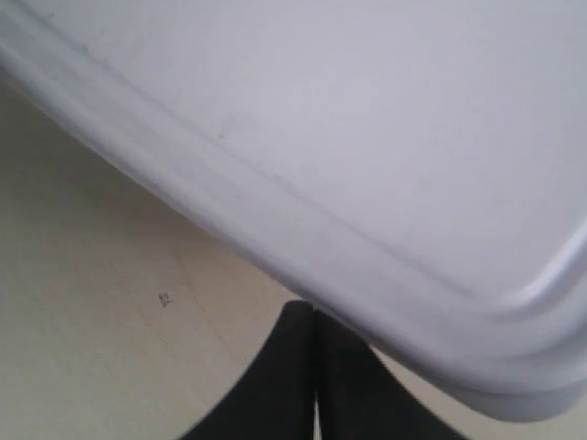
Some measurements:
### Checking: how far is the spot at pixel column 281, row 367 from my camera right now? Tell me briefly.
In this image, the depth of the spot at pixel column 281, row 367 is roughly 0.087m.

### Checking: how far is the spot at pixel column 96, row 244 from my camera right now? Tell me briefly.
In this image, the depth of the spot at pixel column 96, row 244 is roughly 0.194m.

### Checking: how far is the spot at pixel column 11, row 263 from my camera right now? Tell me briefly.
In this image, the depth of the spot at pixel column 11, row 263 is roughly 0.202m.

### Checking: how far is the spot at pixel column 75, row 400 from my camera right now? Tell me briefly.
In this image, the depth of the spot at pixel column 75, row 400 is roughly 0.184m.

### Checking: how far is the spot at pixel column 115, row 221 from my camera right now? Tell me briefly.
In this image, the depth of the spot at pixel column 115, row 221 is roughly 0.193m.

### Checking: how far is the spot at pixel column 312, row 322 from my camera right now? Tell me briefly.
In this image, the depth of the spot at pixel column 312, row 322 is roughly 0.104m.

